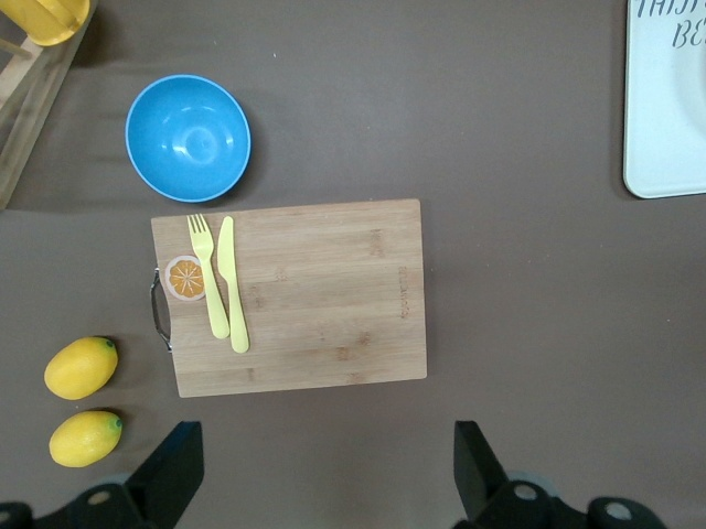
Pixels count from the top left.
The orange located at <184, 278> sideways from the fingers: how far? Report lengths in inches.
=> Approximately 8.0 inches to the left.
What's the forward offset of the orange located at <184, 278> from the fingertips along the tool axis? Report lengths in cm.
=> Close to 36.5 centimetres.
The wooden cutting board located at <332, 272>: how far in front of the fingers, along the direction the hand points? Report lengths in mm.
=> 374 millimetres ahead.
